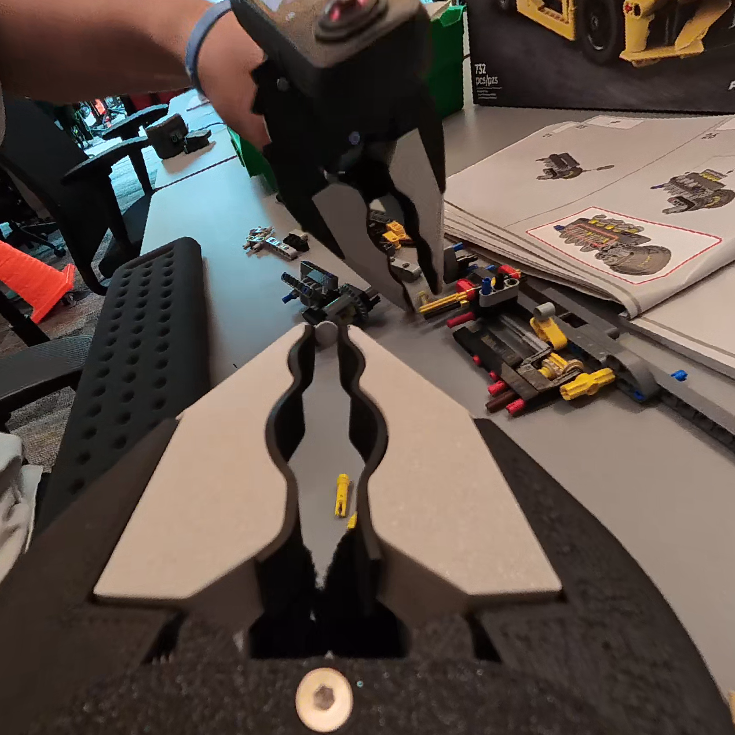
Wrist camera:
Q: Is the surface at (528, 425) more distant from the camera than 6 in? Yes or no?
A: Yes.
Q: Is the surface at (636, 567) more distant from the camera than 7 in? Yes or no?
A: No.
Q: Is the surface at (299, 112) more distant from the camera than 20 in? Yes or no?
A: No.
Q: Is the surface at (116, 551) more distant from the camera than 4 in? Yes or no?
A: No.
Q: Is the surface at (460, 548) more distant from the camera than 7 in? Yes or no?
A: No.
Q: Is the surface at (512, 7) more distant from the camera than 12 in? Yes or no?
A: Yes.
